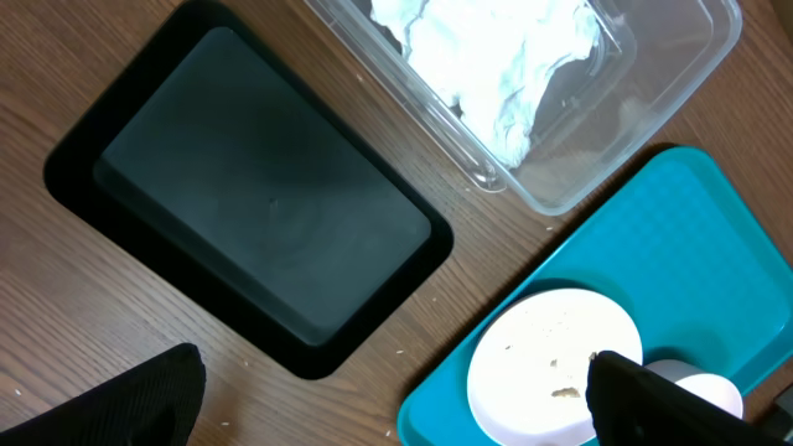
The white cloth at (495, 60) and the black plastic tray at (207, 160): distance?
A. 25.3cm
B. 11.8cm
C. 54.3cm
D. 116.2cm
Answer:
A
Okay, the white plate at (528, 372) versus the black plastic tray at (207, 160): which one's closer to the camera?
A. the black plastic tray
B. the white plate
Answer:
A
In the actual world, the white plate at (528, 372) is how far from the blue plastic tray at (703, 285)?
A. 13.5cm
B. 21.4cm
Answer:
B
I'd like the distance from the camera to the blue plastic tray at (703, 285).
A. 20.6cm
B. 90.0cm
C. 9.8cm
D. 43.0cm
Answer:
D
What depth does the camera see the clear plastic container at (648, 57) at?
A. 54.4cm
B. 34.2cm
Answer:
B
